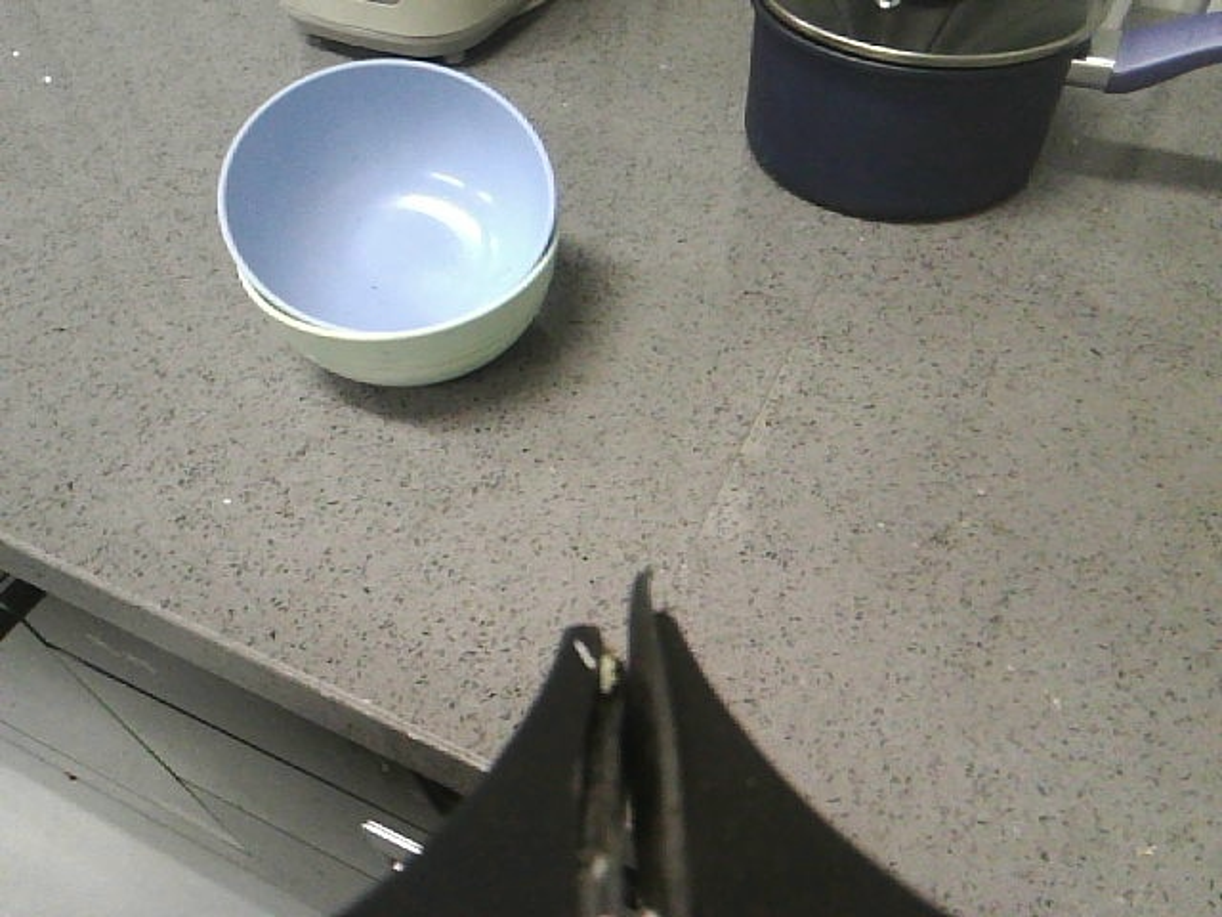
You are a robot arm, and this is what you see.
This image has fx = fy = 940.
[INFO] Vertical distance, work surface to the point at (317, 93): 3.5 inches
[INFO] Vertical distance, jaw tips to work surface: 7.3 inches
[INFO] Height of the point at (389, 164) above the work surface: 2.2 inches
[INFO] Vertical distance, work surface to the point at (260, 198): 2.7 inches
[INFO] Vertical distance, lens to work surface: 11.6 inches
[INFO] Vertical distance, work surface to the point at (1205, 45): 3.3 inches
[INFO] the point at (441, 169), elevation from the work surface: 2.0 inches
